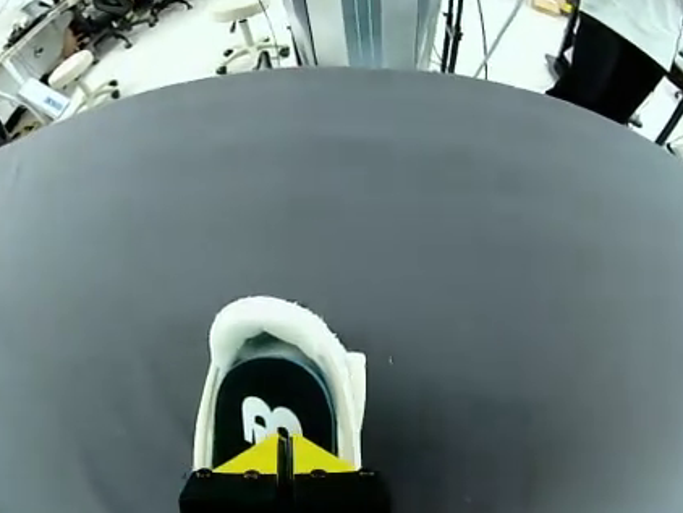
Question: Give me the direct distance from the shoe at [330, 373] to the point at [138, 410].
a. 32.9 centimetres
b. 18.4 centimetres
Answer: b.

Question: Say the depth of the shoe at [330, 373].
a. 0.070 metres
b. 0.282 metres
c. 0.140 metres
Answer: c.

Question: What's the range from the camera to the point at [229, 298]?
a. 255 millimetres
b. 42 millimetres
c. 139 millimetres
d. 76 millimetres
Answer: a.

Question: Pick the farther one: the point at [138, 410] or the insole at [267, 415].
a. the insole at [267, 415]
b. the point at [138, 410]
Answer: b.

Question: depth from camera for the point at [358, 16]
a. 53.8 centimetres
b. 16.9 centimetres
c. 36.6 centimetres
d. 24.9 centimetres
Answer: a.

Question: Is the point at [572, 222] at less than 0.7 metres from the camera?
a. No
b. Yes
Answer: b.

